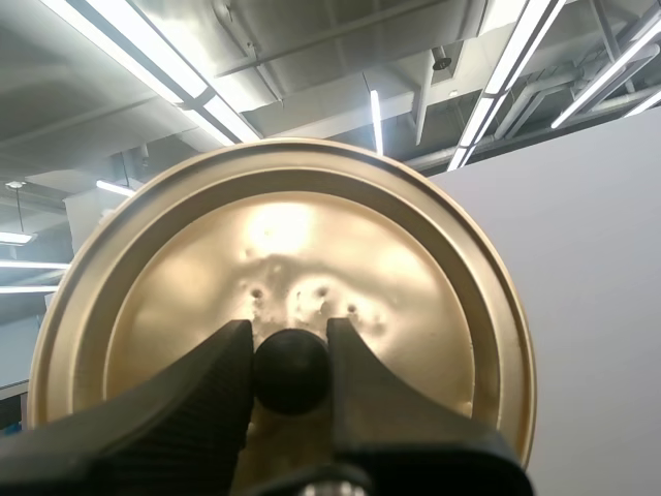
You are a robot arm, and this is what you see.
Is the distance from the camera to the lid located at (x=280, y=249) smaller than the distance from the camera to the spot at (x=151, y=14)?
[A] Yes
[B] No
A

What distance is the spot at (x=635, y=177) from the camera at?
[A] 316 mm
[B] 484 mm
B

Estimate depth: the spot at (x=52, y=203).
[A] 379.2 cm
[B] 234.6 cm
A

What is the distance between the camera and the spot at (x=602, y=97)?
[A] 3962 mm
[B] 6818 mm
A

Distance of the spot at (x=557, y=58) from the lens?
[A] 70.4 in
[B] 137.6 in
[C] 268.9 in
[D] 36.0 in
B

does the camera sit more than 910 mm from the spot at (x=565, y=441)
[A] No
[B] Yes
A

